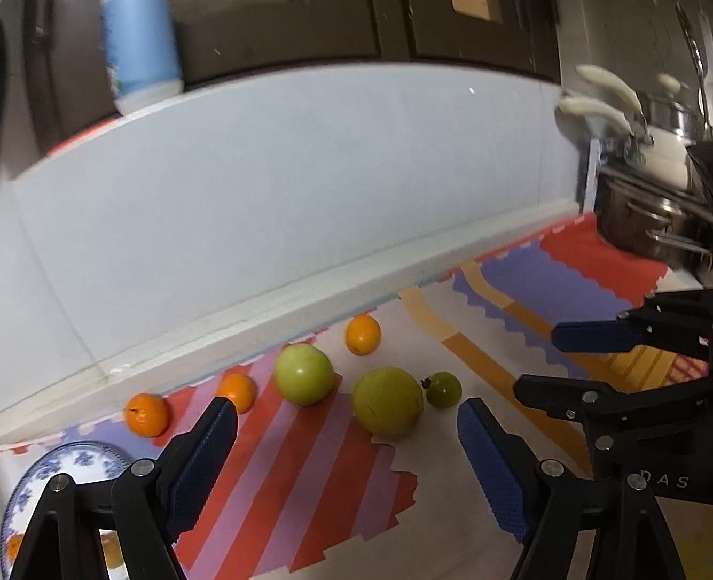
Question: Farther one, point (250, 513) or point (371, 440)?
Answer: For point (250, 513) versus point (371, 440), the deeper object is point (371, 440).

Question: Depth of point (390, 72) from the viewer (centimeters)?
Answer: Looking through the camera, point (390, 72) is about 25.0 centimetres away.

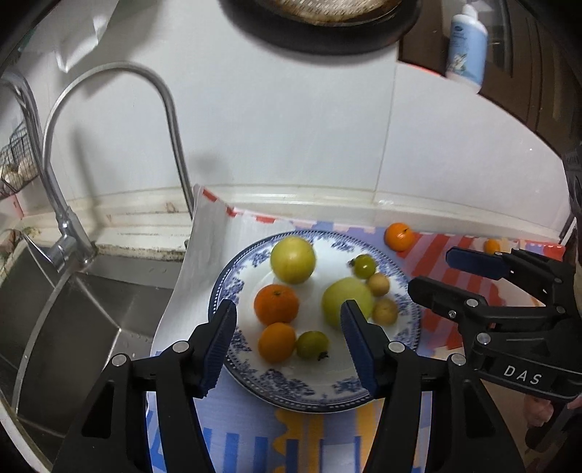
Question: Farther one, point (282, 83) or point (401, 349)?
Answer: For point (282, 83) versus point (401, 349), the deeper object is point (282, 83).

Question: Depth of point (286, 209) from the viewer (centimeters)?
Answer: Looking through the camera, point (286, 209) is about 30.8 centimetres away.

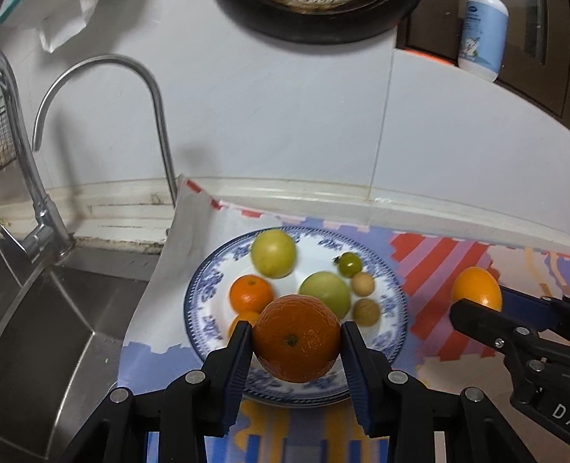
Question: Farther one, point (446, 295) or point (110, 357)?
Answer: For point (446, 295) versus point (110, 357), the deeper object is point (446, 295).

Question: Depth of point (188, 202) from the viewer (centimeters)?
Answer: Looking through the camera, point (188, 202) is about 27.1 centimetres away.

